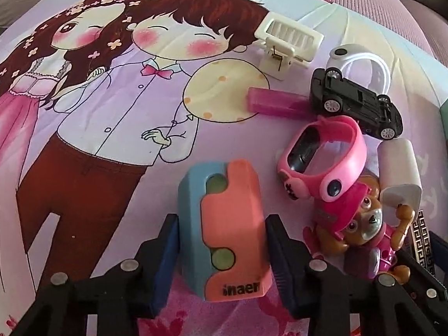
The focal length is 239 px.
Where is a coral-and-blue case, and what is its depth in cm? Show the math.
Position in the image: (227, 230)
Edge pixels: (179, 236), (264, 225)
Apparent span = √((264 − 179)² + (236 − 225)²) = 86 px
Real span ≈ 4.1 cm
Depth = focal length × real span ÷ apparent span = 239 × 4.1 ÷ 86 = 11.4 cm
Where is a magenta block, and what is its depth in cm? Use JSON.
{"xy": [272, 102], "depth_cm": 15.8}
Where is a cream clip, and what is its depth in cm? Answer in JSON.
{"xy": [290, 42], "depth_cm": 17.2}
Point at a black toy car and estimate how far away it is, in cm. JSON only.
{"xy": [357, 102], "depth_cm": 13.1}
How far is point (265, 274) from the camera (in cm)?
9.9
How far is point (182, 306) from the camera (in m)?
0.10
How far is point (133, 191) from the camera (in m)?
0.13
